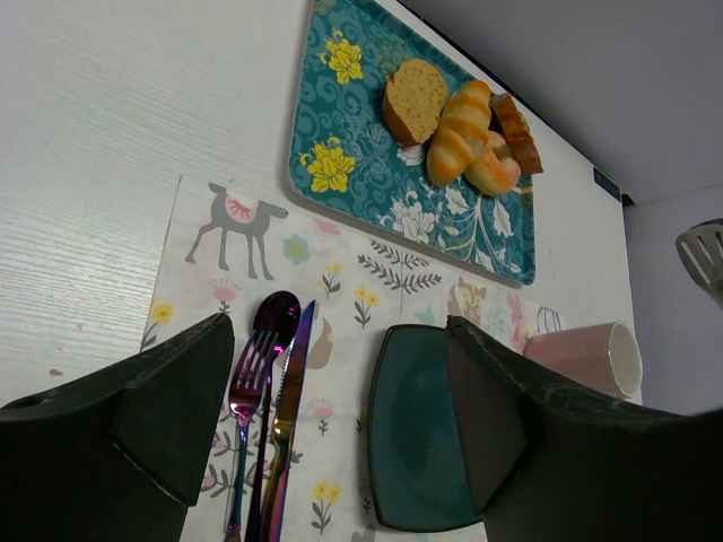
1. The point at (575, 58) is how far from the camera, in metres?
0.623 m
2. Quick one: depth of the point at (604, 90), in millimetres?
667 mm
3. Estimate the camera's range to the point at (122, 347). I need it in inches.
11.5 in
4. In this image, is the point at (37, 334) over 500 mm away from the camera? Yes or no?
no
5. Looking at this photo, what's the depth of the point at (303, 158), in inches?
16.0 in
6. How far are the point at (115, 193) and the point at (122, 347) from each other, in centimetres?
10.6 cm
